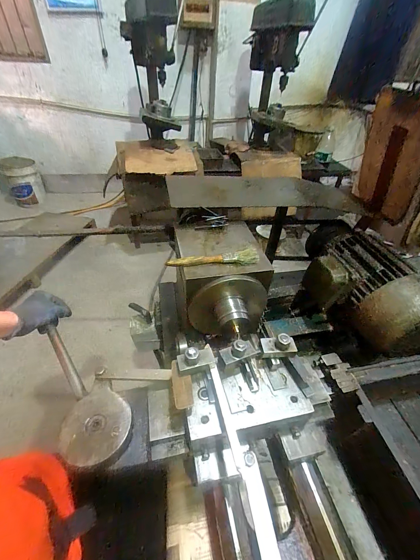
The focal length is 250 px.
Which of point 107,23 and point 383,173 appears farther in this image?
point 107,23

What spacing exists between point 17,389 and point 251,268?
140.9 centimetres

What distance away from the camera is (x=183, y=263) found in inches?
16.73

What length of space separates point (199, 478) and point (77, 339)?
4.554 feet

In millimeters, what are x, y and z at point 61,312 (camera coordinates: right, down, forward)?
(-304, 66, 518)

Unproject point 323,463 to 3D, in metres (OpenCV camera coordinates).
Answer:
(0.217, 0.350, 0.481)

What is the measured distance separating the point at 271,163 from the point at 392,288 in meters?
1.720

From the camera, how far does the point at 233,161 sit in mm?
1944

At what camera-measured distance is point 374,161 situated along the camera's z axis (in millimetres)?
694

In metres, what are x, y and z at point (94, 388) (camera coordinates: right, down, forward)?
(-0.182, 0.172, 0.400)

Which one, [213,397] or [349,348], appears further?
[349,348]

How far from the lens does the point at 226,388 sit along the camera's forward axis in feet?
1.214

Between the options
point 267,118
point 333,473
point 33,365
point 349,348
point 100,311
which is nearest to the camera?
point 333,473

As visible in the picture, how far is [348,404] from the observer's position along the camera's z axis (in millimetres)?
495

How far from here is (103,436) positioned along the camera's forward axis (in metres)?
0.348

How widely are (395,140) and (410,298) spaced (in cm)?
42.5

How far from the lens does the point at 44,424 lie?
1122 millimetres

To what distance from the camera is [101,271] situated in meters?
2.149

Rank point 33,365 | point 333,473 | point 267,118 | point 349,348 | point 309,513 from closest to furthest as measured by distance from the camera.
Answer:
1. point 309,513
2. point 333,473
3. point 349,348
4. point 33,365
5. point 267,118

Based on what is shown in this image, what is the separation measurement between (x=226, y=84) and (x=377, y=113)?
2.187 m

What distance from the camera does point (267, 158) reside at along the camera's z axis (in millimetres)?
1911

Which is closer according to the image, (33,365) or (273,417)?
(273,417)

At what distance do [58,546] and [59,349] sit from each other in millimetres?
270
